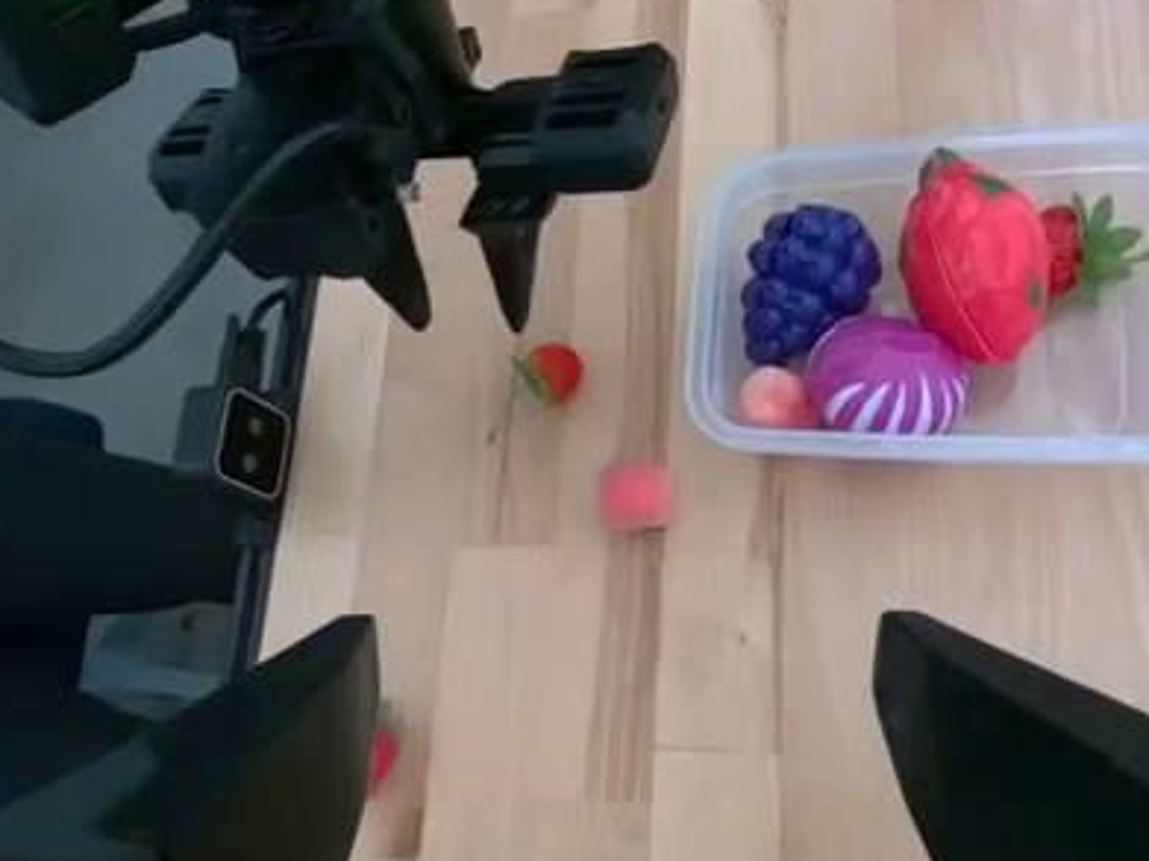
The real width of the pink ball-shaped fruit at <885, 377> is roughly 5.4 centimeters.
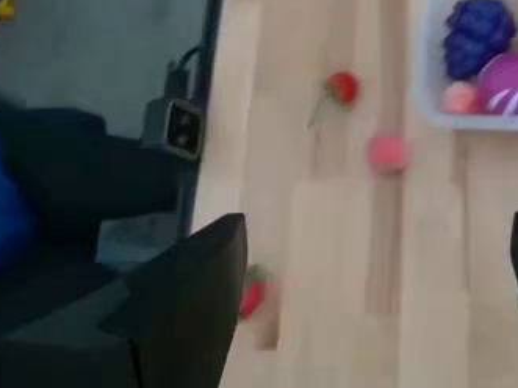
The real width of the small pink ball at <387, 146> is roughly 3.1 centimeters.
